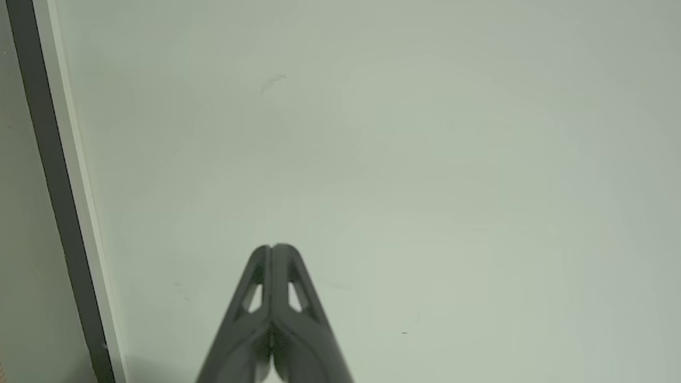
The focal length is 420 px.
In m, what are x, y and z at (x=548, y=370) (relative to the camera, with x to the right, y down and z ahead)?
(0.187, 0.162, 0.391)

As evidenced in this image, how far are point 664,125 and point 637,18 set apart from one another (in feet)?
0.249

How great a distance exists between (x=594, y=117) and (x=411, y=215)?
14.3 centimetres

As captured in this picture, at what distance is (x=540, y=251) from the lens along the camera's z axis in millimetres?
365

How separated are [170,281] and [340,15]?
0.290m

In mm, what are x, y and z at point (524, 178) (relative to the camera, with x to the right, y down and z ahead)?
(139, -8, 352)

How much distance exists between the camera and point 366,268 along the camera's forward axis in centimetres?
38.2

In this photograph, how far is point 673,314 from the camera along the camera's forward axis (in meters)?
0.371

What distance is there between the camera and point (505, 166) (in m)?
0.351

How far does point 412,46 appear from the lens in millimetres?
335

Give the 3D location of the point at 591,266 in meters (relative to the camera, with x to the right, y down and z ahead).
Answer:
(0.199, 0.062, 0.365)

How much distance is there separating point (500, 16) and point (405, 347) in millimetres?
281

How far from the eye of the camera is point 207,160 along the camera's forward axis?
371mm

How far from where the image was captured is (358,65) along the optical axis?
342 mm

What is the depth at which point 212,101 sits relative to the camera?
0.359 m

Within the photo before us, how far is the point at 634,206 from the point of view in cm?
35.0

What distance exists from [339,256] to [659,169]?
0.245 meters

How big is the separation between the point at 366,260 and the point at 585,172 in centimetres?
17.7
